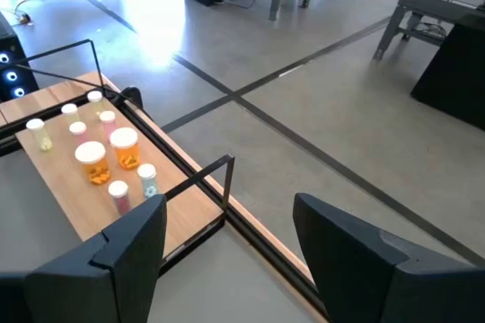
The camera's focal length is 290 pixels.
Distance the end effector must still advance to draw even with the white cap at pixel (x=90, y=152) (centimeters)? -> 33.8 cm.
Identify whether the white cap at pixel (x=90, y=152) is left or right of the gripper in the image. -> Left.
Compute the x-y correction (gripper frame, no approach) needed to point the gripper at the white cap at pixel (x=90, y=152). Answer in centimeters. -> 19.4 cm to the left; 9.2 cm down.
